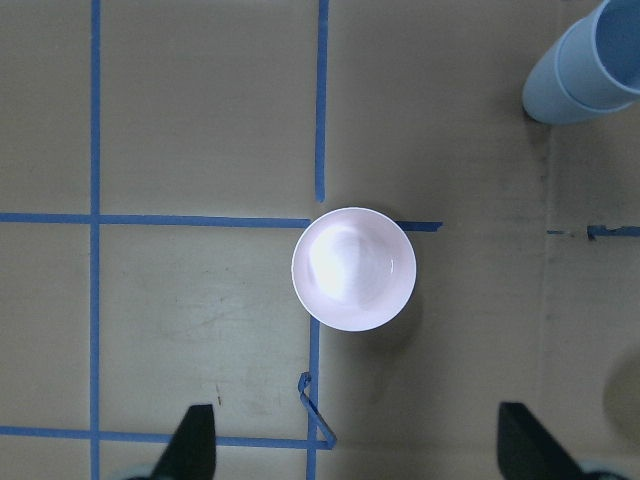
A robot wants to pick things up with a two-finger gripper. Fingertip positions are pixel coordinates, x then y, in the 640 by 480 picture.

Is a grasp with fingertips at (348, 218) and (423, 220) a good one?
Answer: No

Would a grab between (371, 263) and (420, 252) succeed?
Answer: Yes

